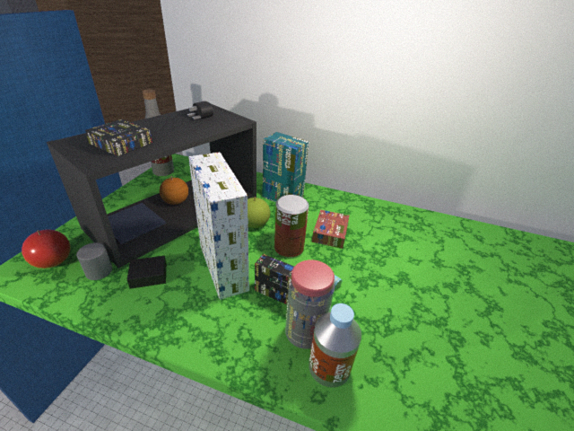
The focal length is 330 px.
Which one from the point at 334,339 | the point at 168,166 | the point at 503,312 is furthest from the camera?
the point at 168,166

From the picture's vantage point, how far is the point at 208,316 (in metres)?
0.570

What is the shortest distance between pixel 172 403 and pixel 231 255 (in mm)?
970

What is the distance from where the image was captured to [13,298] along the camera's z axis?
58.0cm

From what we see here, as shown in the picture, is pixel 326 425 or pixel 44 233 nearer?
pixel 326 425

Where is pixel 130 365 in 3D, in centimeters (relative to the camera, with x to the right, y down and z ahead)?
(-63.0, 60.5, 131.8)

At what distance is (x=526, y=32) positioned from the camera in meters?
0.667

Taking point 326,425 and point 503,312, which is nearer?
point 326,425

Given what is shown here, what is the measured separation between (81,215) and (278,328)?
474 millimetres

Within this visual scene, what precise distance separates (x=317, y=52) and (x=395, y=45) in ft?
0.612

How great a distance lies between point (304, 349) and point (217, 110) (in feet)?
1.929

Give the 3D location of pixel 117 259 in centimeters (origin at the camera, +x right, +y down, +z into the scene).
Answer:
(-33.1, 8.7, 64.1)

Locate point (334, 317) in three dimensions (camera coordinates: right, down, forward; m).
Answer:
(0.061, 0.132, 0.425)

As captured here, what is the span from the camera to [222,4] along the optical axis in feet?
2.738

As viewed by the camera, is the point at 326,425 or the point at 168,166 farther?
the point at 168,166

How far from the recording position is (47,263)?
24.14 inches

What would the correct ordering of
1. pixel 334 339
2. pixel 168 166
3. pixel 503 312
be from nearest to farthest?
pixel 334 339 → pixel 503 312 → pixel 168 166

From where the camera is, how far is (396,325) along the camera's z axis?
57.6cm

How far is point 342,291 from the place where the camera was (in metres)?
0.633

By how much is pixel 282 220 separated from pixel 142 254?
11.96 inches

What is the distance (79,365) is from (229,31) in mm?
1317

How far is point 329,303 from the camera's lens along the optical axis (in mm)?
479

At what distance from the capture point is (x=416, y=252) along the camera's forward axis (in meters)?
0.736
